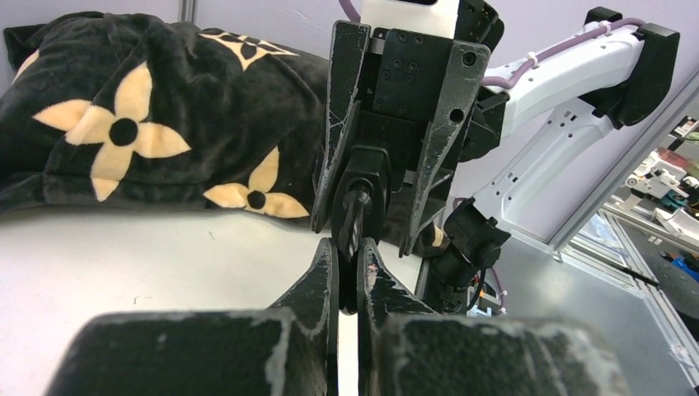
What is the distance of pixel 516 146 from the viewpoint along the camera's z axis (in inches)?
30.81

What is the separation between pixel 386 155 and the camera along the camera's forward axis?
0.190 m

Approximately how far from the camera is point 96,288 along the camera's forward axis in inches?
15.48

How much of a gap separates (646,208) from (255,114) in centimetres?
131.7

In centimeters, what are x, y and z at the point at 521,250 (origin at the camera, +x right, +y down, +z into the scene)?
(36.8, 11.3, 78.3)

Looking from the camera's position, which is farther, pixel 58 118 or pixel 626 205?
pixel 626 205

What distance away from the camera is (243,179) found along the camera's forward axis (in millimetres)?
539

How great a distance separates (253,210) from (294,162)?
106 mm

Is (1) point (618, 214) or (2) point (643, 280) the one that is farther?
(1) point (618, 214)

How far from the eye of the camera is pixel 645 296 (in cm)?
80.3

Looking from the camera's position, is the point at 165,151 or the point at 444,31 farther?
the point at 165,151

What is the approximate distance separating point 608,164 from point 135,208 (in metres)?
0.873

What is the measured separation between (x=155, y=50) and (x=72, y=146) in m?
0.157

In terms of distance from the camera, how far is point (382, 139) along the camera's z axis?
0.739 ft

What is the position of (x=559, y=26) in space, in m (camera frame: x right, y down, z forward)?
(0.388, -0.327, 0.670)

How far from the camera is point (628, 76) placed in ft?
1.298

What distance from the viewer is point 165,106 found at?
1.486 feet
